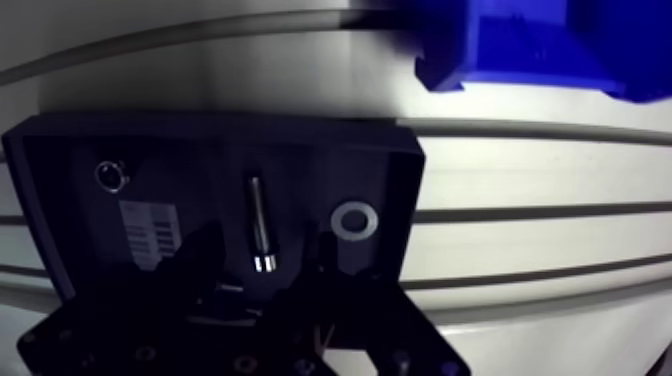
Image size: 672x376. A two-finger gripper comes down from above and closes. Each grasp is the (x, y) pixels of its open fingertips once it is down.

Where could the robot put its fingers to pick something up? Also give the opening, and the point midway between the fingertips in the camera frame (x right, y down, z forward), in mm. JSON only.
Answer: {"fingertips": [[102, 144], [135, 191]], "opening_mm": 31, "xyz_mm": [-110, -16, 176]}

